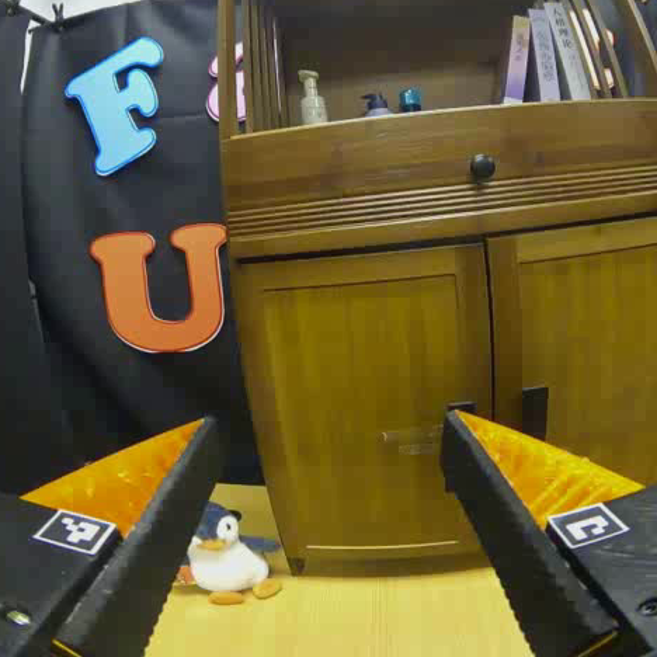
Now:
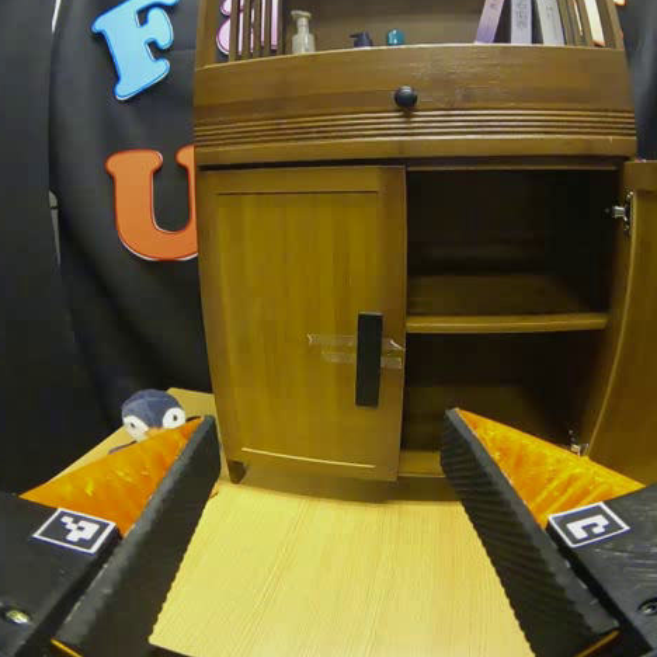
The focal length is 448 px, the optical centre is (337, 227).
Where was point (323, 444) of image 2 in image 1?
[402, 531]
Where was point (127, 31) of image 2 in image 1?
[105, 96]
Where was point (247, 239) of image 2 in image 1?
[303, 337]
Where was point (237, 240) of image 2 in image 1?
[292, 339]
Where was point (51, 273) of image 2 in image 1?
[40, 368]
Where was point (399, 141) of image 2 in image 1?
[475, 215]
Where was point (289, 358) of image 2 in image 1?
[362, 459]
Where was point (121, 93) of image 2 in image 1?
[102, 167]
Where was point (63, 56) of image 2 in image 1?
[34, 125]
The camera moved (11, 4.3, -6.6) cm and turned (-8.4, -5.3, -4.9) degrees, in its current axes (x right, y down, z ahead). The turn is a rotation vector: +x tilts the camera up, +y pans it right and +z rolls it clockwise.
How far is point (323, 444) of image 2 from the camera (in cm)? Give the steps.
Same point in image 1: (402, 531)
Lens distortion: too large to triangulate
Estimated depth ≈ 55.8 cm
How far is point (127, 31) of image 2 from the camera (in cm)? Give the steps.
Same point in image 1: (105, 96)
Lens distortion: too large to triangulate
Estimated depth ≈ 91.7 cm
